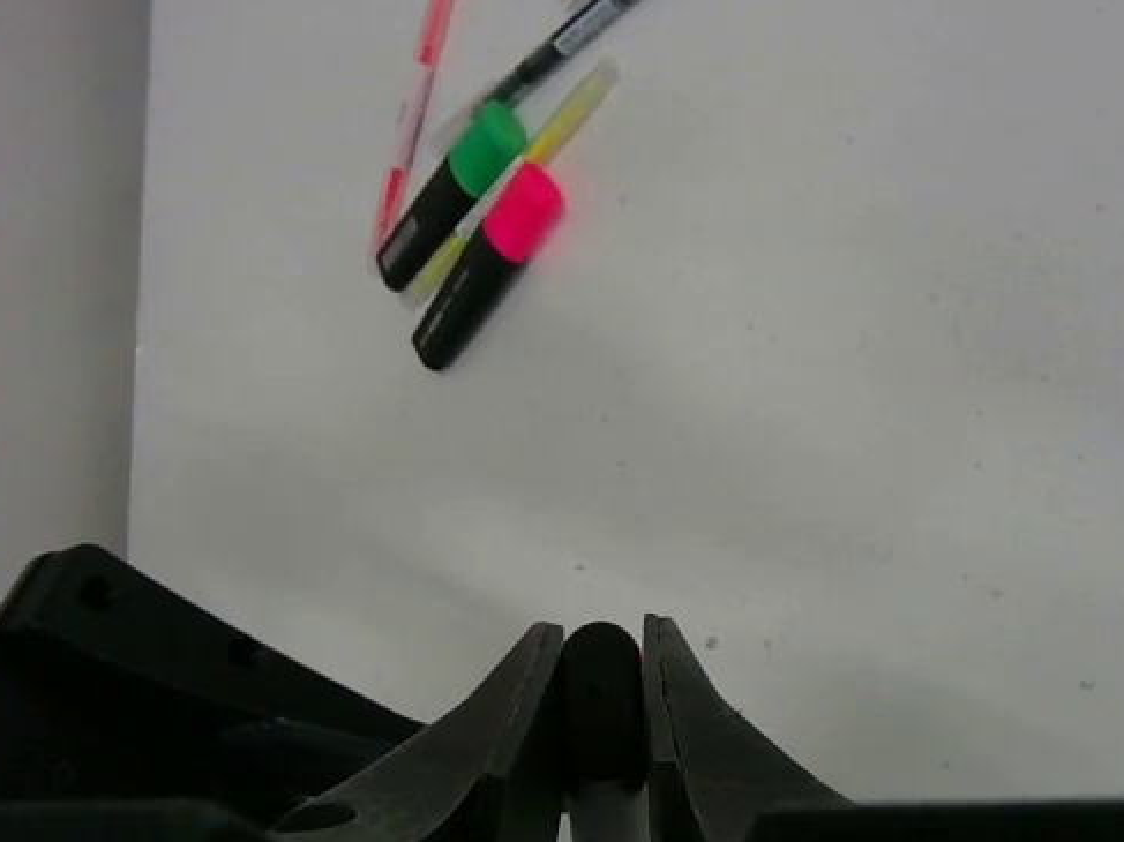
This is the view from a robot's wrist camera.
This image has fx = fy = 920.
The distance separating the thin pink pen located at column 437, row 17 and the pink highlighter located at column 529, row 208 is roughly 12 centimeters.
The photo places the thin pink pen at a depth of 41 centimeters.
